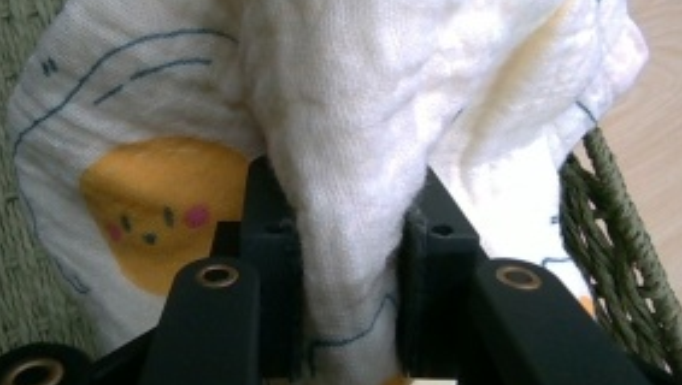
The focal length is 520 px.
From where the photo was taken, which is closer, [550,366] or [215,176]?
[550,366]

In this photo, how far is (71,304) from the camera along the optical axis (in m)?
0.191

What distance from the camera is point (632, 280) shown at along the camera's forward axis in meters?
0.173

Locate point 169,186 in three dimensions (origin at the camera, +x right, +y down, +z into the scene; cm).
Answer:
(-3.1, -0.1, 9.3)

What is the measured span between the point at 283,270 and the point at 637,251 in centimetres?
13.4

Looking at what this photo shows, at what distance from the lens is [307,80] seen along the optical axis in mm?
77

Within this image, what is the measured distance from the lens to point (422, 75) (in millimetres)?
83

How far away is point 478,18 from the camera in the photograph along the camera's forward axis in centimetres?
8.7

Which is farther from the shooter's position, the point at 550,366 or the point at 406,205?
the point at 406,205

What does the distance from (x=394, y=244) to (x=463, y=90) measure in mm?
29

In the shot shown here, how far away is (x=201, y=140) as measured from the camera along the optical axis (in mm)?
96

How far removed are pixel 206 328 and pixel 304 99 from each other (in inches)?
1.42

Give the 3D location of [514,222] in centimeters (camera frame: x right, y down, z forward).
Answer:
(3.6, 0.6, 11.4)

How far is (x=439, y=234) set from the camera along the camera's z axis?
8.0 centimetres

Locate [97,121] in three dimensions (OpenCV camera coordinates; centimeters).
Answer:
(-4.4, -1.3, 8.9)

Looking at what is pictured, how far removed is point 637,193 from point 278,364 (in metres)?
0.347

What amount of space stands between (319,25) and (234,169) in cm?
3.5

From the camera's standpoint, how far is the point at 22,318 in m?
0.182

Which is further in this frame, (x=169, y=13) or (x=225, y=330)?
(x=169, y=13)

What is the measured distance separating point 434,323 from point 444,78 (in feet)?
0.128

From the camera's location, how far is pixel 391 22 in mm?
76
